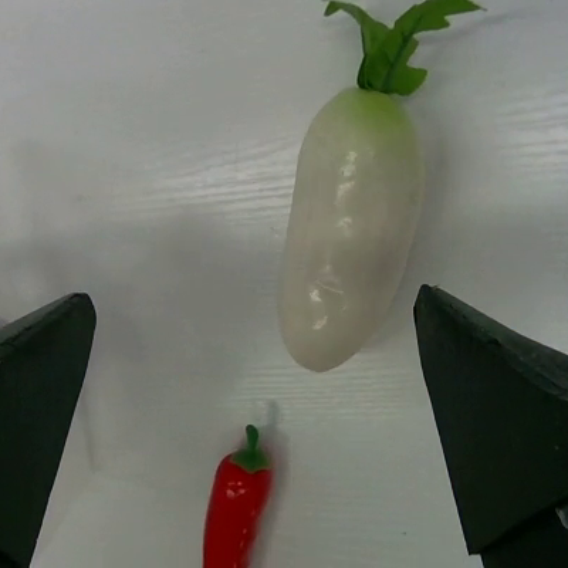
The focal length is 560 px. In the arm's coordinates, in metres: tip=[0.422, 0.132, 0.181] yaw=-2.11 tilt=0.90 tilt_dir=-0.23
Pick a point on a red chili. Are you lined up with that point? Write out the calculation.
Red chili: pixel (243, 482)
Going straight down, the gripper lands at: (345, 268)
Error right in the image: about -0.064 m
Error up in the image: about -0.117 m
Image right, in the arm's axes = (cos(yaw), sin(yaw)) = (cos(-2.11), sin(-2.11)) = (-0.513, -0.858)
Image up, in the arm's axes = (-sin(yaw), cos(yaw)) = (0.858, -0.513)
Move = error right * image right + error up * image up = -0.064 * (-0.513, -0.858) + (-0.117) * (0.858, -0.513) = (-0.068, 0.115) m
Target = tip + move = (0.422, 0.132) + (-0.068, 0.115) = (0.354, 0.247) m
Length of the move = sqrt((-0.068)^2 + 0.115^2) = 0.134 m
Lined up (within 0.02 m)? 0.134 >= 0.02, so no
